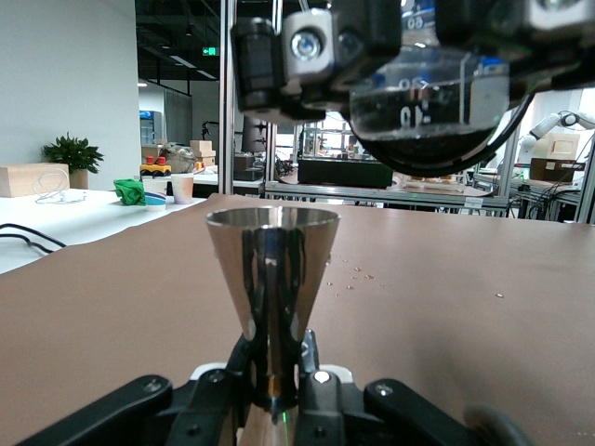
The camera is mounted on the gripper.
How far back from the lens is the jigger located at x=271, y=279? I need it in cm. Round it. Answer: roughly 10 centimeters
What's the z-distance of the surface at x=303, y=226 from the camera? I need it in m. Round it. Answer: roughly 0.10 meters
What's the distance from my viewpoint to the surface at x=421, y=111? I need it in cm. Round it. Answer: roughly 15 centimeters
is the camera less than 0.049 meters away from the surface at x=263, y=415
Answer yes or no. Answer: no
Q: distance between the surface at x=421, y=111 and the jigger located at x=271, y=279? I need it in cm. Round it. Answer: roughly 10 centimeters
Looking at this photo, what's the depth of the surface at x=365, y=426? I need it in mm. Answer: roughly 107 millimeters
